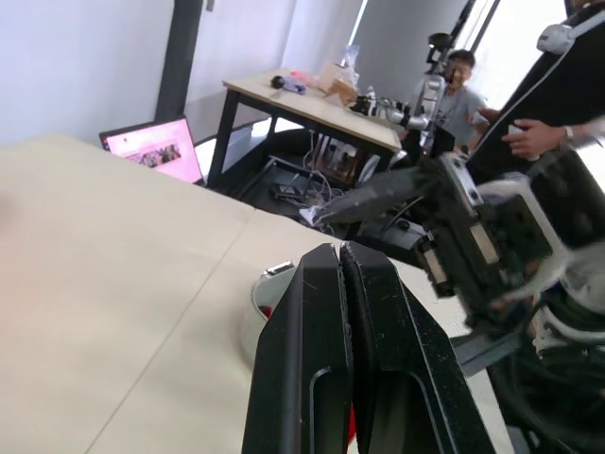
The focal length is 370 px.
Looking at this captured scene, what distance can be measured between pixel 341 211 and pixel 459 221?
6.0cm

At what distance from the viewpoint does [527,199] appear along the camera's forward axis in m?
0.173

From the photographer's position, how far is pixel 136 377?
328 mm

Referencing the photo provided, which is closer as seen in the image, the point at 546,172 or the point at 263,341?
the point at 263,341

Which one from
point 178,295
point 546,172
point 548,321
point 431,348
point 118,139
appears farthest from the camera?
point 118,139

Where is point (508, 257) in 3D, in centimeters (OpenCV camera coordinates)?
(9.4, 1.5, 17.1)

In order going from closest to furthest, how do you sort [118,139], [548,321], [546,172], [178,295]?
[546,172] < [548,321] < [178,295] < [118,139]

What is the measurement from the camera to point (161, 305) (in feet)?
1.335

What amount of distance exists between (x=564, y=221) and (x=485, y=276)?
0.138 feet

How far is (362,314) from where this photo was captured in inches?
2.61

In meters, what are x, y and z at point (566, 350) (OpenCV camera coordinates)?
(0.230, 0.109, 0.323)

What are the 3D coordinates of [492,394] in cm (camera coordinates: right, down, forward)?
(23.4, 21.0, 45.7)

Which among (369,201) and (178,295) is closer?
(369,201)

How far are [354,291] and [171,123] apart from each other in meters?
1.003

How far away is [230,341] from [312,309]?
1.163 ft

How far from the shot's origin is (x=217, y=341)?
38.9 centimetres

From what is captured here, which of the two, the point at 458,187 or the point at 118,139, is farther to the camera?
the point at 118,139

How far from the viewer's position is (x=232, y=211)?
637 mm

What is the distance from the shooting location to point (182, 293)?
17.05 inches

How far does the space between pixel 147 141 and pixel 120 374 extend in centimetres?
69.2

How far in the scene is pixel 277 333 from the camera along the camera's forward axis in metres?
0.064

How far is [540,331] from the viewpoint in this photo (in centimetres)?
31.4

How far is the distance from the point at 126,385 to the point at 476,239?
1.002 ft
